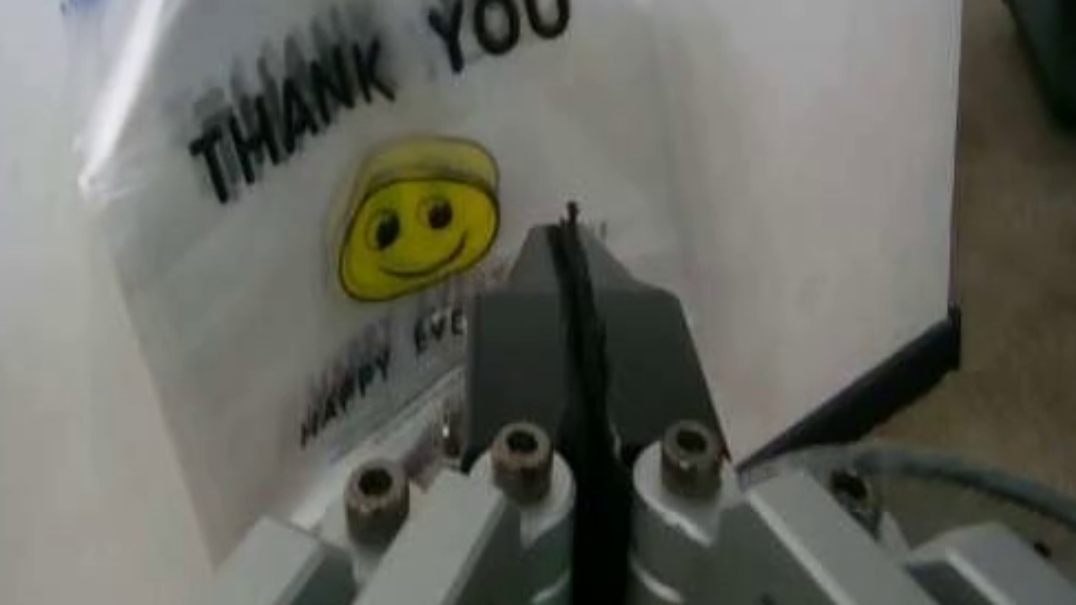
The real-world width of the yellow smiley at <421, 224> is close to 0.09m.
